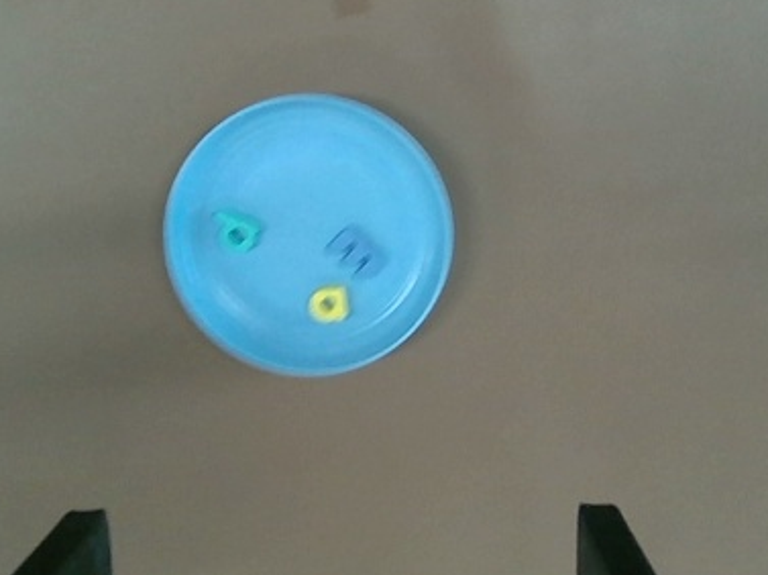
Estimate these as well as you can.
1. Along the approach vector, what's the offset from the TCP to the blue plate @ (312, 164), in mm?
401
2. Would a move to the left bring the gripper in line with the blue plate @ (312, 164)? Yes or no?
yes
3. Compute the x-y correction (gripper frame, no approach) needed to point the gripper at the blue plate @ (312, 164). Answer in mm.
50 left, then 69 up
